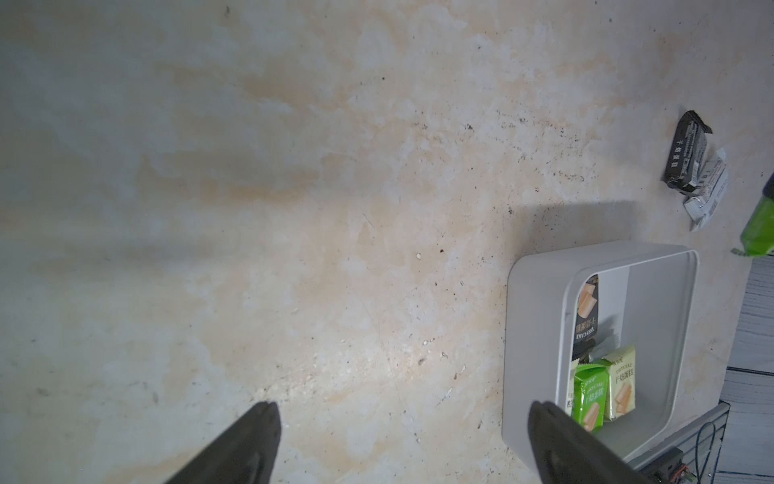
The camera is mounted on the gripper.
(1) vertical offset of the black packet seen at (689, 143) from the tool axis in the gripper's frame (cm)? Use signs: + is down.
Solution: -5.0
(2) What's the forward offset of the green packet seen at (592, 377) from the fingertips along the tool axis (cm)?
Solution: 11.1
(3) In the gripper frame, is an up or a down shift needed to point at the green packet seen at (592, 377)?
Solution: down
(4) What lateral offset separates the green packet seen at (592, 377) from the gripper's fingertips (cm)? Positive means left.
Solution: -18.8
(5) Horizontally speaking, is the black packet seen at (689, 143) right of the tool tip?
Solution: yes
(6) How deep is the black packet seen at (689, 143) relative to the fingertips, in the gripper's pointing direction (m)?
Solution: 0.254
